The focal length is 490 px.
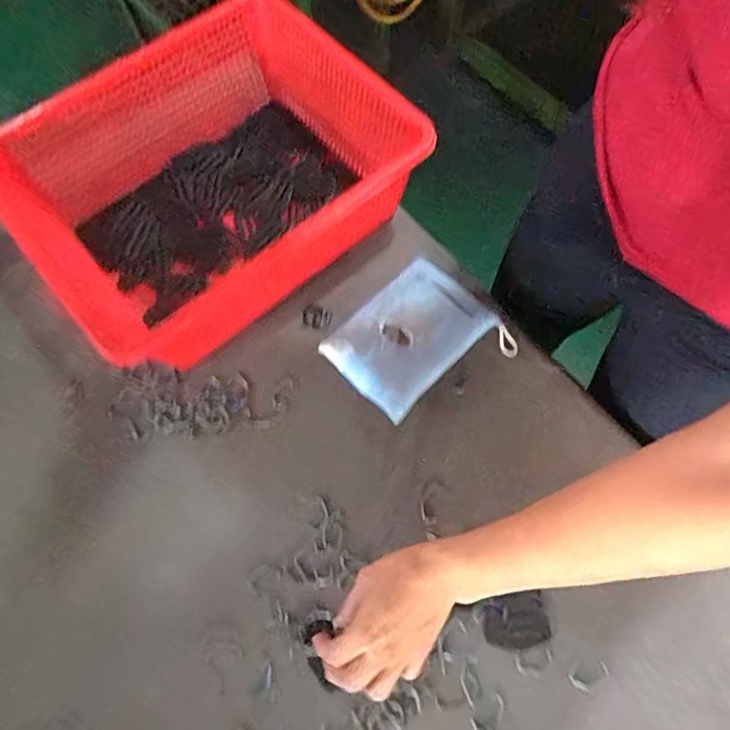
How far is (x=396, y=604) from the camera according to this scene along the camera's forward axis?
0.345 m

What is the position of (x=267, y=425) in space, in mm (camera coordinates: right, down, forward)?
(-103, 64, 521)

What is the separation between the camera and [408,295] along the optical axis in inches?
21.29

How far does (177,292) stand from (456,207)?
0.359 meters

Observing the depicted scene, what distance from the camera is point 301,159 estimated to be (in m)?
0.641

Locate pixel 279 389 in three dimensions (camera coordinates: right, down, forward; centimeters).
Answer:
(-9.2, 2.7, 53.0)

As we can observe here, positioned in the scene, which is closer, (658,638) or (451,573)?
(451,573)

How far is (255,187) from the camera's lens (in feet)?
2.086

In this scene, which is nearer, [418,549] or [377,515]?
[418,549]

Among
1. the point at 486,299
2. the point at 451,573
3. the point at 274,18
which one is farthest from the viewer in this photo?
the point at 274,18

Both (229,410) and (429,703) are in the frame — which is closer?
(429,703)

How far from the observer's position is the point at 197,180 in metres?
0.637

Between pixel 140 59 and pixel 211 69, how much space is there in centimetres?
8.8

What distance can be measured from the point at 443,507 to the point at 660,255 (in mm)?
294

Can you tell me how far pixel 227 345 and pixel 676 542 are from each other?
0.437 meters

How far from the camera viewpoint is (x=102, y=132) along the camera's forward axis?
0.563 metres

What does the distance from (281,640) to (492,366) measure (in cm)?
34.2

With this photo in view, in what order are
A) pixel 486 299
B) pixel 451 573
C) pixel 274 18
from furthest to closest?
1. pixel 274 18
2. pixel 486 299
3. pixel 451 573

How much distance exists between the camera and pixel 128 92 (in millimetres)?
563

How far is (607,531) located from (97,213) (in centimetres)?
63.2

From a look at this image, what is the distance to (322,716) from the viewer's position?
0.421m

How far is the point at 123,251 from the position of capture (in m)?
0.586

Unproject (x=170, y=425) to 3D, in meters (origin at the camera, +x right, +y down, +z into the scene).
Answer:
(-0.204, 0.064, 0.520)
